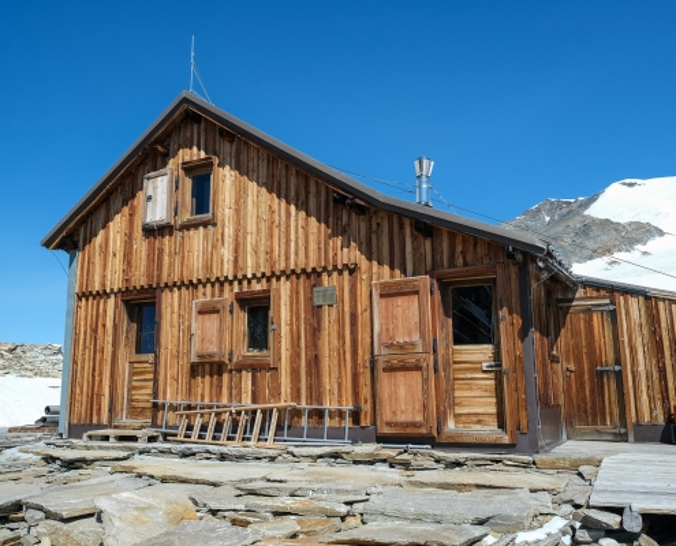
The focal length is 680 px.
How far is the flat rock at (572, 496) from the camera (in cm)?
650.8
